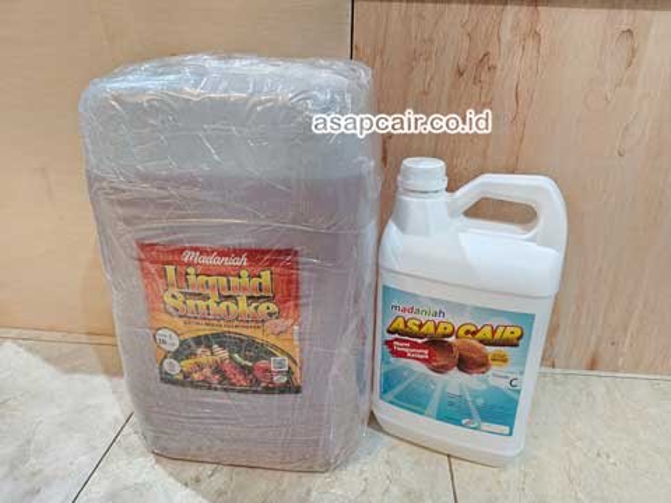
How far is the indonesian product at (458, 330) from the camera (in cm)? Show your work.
Endpoints: (487, 172), (440, 452)
True span ≈ 32.2 cm
Span in the image = √((487 - 440)² + (452 - 172)²) = 284 px
Focal length ≈ 450 px
Distance from the camera = focal length × true span / span in the image = 450 × 32.2 / 284 = 51.0 cm
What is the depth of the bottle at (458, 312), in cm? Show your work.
Endpoints: (491, 172), (437, 451)
True span ≈ 32.3 cm
Span in the image = √((491 - 437)² + (451 - 172)²) = 284 px
Distance from the camera = focal length × true span / span in the image = 450 × 32.3 / 284 = 51.2 cm
